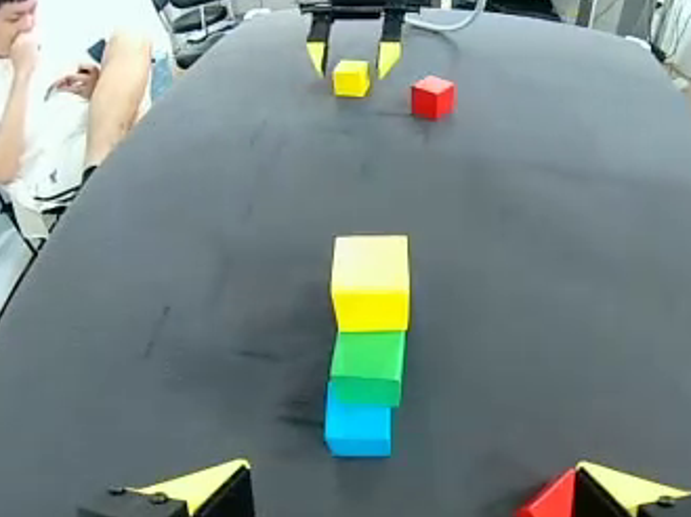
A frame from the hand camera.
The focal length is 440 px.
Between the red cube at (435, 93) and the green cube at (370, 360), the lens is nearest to the green cube.
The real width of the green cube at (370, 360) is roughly 1.2 inches.
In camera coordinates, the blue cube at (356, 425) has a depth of 7.9 inches.
